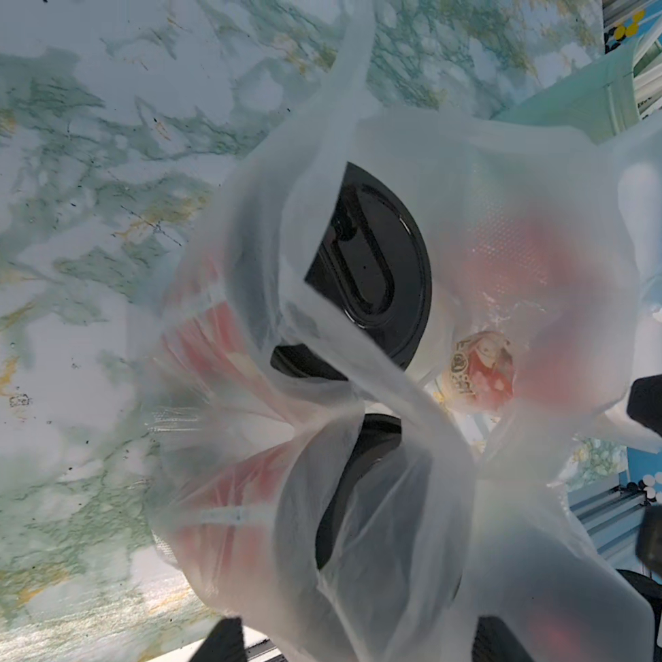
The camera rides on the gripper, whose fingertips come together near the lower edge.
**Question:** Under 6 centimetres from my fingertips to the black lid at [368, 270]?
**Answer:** No.

